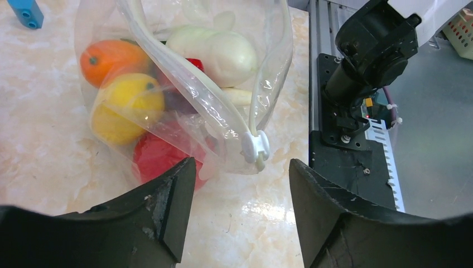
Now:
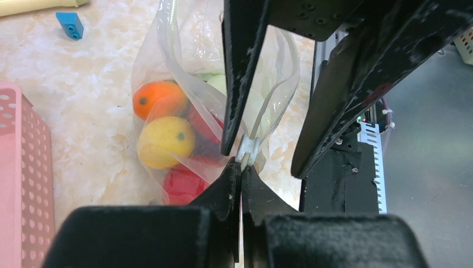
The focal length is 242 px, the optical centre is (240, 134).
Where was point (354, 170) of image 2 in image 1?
[366, 171]
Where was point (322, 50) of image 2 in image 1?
[317, 44]
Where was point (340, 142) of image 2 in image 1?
[347, 140]
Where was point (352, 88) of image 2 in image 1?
moved
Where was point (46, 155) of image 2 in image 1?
out of view
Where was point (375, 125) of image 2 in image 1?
[381, 122]
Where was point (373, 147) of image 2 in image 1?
[382, 145]
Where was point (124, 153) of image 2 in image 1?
[92, 161]
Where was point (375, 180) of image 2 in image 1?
[390, 181]
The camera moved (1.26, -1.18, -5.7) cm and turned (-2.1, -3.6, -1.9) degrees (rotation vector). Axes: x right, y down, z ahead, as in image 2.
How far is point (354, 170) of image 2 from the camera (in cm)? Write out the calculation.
Same point in image 1: (366, 171)
Lens distortion: small
Corrected for the turn = (366, 171) rotated by (2.1, 3.6, 1.9) degrees = (384, 168)
Parallax in x = 384 − 354 = 30 px
Pixels from centre = 384 − 240 = 144 px
Depth = (focal length × move right − pixels from centre × move ahead) ÷ parallax = (242 × 1.26 − 144 × (-5.7)) ÷ 30 = (304.92 − (-820.8)) ÷ 30 = 1125.72 ÷ 30 = 37.5 cm
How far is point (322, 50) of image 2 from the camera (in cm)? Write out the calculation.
Same point in image 1: (317, 44)
Lens distortion: small
Corrected for the turn = (317, 44) rotated by (2.1, 3.6, 1.9) degrees = (339, 35)
Parallax in x = 339 − 322 = 17 px
Pixels from centre = 339 − 240 = 99 px
Depth = (focal length × move right − pixels from centre × move ahead) ÷ parallax = (242 × 1.26 − 99 × (-5.7)) ÷ 17 = (304.92 − (-564.3)) ÷ 17 = 869.22 ÷ 17 = 51.1 cm
